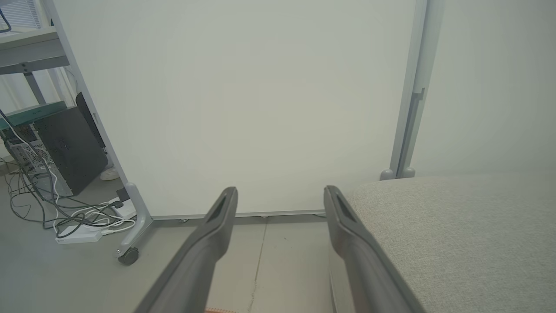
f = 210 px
**Question:** From the camera, how far is the spot at (106, 284)? [cm]
**Answer:** Approximately 69.9 centimeters.

**Question:** From the camera, how far is the spot at (214, 171)? [cm]
**Answer:** Approximately 77.4 centimeters.

**Question:** From the camera, how far is the spot at (160, 108)? [cm]
**Answer:** Approximately 66.8 centimeters.

**Question:** From the camera, how far is the spot at (388, 187)? [cm]
**Answer:** Approximately 44.8 centimeters.

**Question:** From the camera, how far is the spot at (391, 168)? [cm]
**Answer:** Approximately 74.8 centimeters.

**Question:** From the camera, how far is the spot at (215, 136)? [cm]
**Answer:** Approximately 70.9 centimeters.

